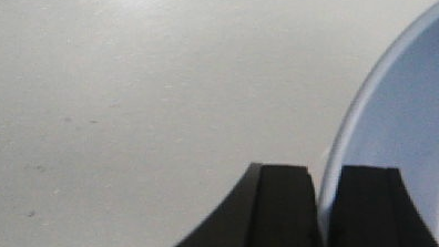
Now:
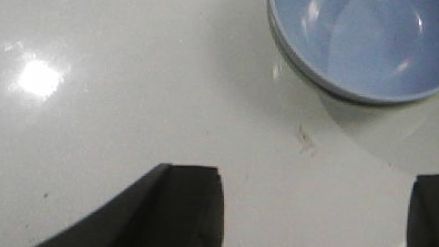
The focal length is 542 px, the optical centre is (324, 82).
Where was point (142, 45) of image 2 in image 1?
hidden
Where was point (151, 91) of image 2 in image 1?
hidden
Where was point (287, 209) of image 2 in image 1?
out of view
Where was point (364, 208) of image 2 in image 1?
out of view
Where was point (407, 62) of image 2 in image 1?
out of view
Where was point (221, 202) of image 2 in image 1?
on the gripper
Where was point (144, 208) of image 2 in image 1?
on the gripper
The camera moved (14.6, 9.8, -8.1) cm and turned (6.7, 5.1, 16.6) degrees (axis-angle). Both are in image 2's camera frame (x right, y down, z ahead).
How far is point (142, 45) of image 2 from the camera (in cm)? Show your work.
Match in image 1: hidden, so can't triangulate
Depth ≈ 36.9 cm
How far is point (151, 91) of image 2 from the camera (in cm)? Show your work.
Match in image 1: hidden, so can't triangulate
Depth ≈ 35.9 cm
